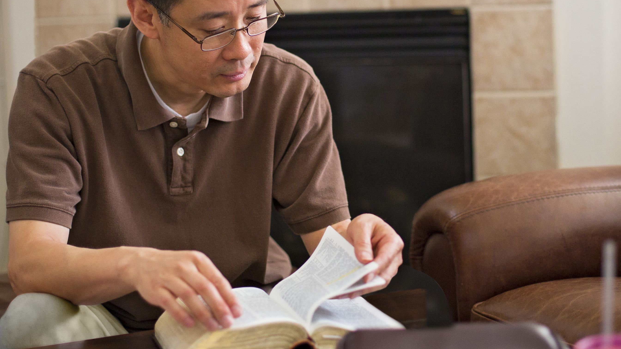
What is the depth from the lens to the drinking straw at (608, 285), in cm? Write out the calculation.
Edges: (609, 239), (609, 344)
Physical span across the view ≈ 7.7 cm
Apparent span = 344 - 239 = 105 px
Focal length ≈ 760 px
Depth = focal length × physical span / apparent span = 760 × 7.7 / 105 = 55.7 cm
